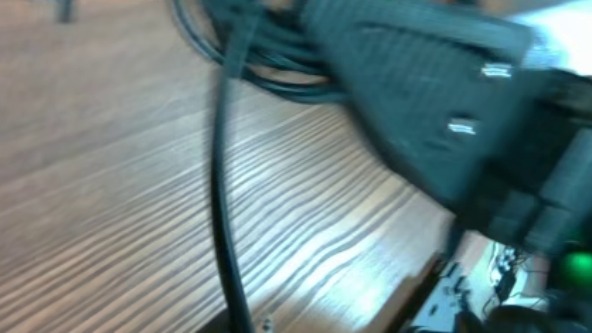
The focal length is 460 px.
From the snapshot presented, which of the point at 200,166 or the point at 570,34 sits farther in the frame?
the point at 200,166

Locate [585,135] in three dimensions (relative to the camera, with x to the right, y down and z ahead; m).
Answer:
(0.093, -0.010, 0.137)

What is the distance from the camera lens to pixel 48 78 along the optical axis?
0.948 ft

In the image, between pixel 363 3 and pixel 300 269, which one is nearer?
pixel 363 3

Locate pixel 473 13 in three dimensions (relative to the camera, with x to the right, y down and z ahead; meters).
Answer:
(0.052, -0.045, 0.130)

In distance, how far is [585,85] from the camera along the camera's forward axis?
139mm

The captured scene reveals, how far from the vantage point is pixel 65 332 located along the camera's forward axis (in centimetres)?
27.0

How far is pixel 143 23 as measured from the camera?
33.5 cm

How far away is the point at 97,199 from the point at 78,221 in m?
0.017

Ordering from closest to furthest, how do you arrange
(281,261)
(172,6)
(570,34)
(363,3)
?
(363,3) → (570,34) → (172,6) → (281,261)

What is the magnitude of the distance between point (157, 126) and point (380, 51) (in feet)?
0.756

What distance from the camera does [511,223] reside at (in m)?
0.142

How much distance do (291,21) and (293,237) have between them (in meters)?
0.279

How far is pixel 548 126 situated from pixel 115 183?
0.253 meters

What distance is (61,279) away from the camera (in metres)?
0.274

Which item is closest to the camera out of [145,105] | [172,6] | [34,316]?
[34,316]

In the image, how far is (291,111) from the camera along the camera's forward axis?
0.409 meters

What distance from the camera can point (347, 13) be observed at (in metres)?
0.124

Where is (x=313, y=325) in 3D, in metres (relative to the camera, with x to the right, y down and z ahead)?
(0.015, 0.133, 0.385)

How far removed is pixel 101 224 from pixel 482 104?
0.238 meters

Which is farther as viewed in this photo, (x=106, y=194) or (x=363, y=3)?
(x=106, y=194)

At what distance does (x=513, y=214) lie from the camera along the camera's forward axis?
14.1 cm

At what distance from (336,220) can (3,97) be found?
0.863 feet
